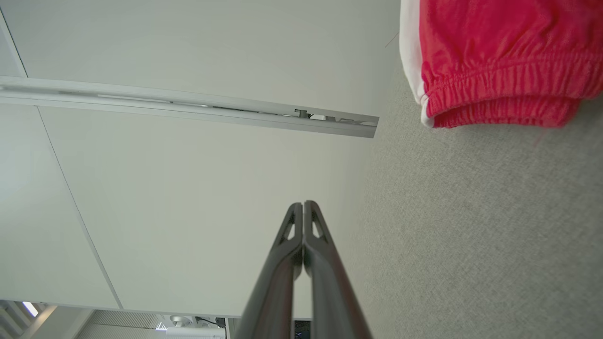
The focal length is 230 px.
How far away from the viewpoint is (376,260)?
31.7cm

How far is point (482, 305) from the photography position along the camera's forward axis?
5.86 inches

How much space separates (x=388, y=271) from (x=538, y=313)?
0.552ft

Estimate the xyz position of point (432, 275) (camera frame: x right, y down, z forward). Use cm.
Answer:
(11.6, 9.0, 20.0)

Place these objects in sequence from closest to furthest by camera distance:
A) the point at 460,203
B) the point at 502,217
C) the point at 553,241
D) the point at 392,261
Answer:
the point at 553,241 → the point at 502,217 → the point at 460,203 → the point at 392,261

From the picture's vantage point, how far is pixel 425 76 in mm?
147

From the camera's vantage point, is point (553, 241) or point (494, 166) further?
point (494, 166)

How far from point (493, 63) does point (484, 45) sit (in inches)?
0.56

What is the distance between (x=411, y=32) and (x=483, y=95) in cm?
7.3

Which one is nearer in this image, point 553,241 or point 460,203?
point 553,241

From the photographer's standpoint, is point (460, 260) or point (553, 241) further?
point (460, 260)

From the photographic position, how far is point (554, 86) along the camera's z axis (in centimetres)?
9.1

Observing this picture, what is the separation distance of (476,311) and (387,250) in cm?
13.3

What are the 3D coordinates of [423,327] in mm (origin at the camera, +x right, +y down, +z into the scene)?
(111, 138, 202)

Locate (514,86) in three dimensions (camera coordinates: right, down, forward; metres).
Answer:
(0.101, -0.040, 0.104)

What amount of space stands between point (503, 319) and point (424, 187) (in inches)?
4.70

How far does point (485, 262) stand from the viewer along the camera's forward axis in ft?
0.49

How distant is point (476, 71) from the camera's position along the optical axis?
0.12 meters

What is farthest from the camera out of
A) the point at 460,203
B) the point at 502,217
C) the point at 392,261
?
the point at 392,261

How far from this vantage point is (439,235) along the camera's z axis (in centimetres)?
19.7

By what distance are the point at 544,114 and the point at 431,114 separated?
0.05 metres

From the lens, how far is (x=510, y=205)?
0.452ft

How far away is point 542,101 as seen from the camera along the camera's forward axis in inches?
3.90
